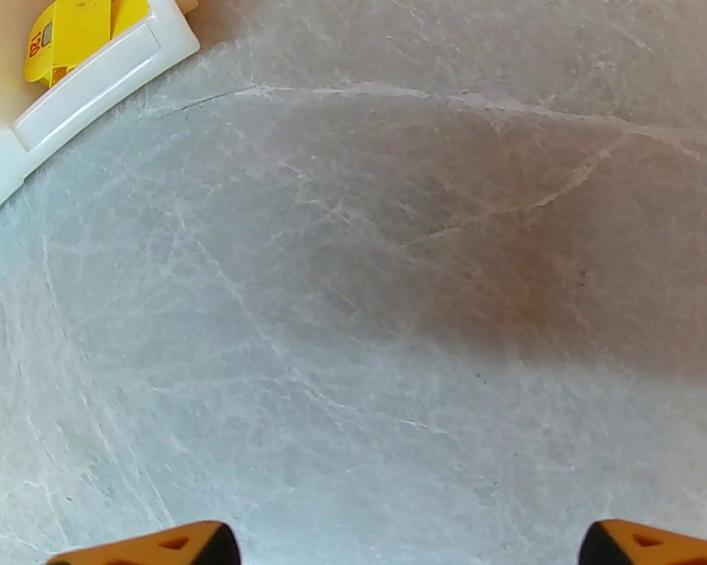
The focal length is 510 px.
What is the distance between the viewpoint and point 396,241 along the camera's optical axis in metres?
0.195

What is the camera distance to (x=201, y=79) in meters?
0.229

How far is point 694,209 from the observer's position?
6.64 inches

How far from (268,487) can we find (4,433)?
181 millimetres

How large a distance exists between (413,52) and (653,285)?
0.141 meters

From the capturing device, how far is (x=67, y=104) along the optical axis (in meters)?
0.201

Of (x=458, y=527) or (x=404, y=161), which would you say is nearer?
(x=458, y=527)

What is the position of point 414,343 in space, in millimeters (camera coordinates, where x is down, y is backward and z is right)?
(23, -188, 23)

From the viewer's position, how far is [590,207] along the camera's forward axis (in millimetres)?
179

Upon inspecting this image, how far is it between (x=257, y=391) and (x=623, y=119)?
7.42 inches

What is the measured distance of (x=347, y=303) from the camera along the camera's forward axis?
0.643ft

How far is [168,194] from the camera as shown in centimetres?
22.3

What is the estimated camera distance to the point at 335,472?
7.41 inches

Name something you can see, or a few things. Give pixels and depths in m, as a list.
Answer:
- containers (92, 92): 0.200 m

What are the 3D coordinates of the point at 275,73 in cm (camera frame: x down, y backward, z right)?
(-9.7, -21.9, -3.8)

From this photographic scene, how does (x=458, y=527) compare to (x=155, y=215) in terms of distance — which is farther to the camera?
(x=155, y=215)

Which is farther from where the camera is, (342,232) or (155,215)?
(155,215)

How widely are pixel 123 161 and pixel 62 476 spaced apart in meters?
0.169
